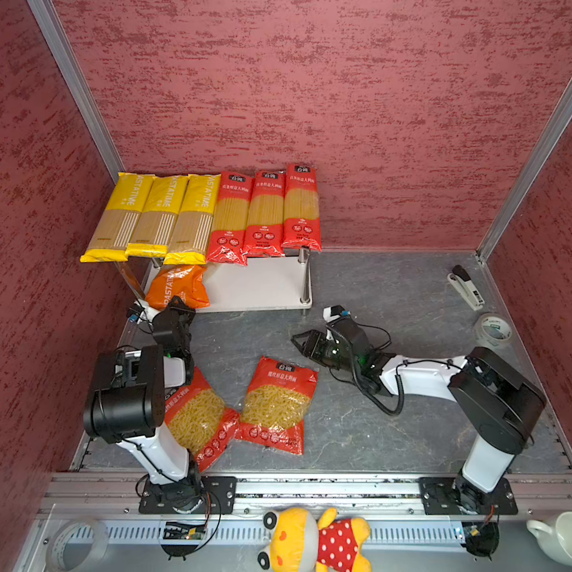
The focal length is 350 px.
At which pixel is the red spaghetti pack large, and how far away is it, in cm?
(231, 208), 80.0 cm
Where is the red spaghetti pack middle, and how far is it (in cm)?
(265, 226), 75.8 cm
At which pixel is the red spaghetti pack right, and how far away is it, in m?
(301, 230), 0.756 m
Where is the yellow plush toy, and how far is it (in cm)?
(299, 539), 64.5 cm
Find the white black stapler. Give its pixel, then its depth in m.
(466, 288), 1.093 m
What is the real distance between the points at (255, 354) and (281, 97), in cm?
67.8
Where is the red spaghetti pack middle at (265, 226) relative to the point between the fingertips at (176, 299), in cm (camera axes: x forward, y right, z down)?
-18.8, 26.7, -16.9
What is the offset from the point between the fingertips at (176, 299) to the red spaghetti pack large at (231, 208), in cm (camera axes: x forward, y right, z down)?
-14.6, 18.4, -21.6
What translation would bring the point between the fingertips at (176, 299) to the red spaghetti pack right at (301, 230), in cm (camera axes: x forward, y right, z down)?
-19.1, 34.5, -15.8
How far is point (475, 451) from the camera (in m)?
0.588
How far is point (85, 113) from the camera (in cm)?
87.1
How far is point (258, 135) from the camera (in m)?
0.932
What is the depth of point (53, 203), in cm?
76.9
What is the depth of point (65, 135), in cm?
81.2
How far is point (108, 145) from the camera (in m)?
0.937
